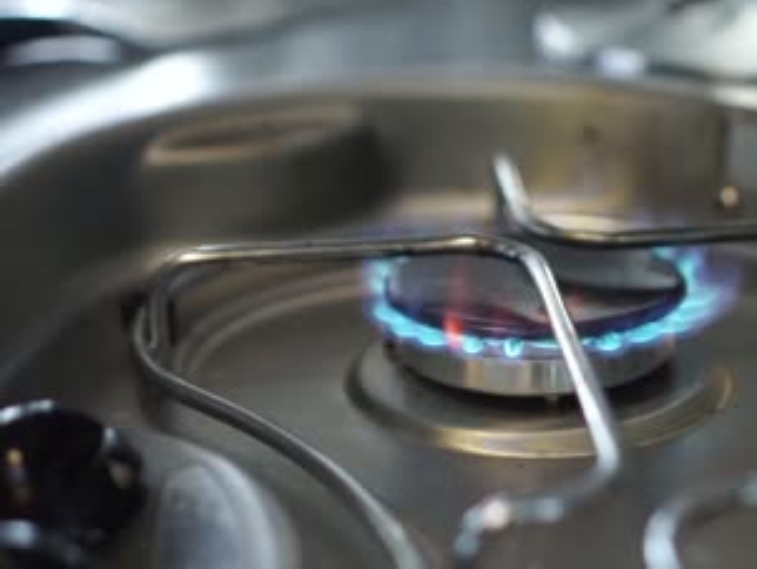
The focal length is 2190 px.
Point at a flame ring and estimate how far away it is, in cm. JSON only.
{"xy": [609, 343], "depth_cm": 46.5}
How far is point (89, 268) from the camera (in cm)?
53.7
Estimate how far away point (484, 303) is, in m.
0.471
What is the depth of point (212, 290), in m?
0.539
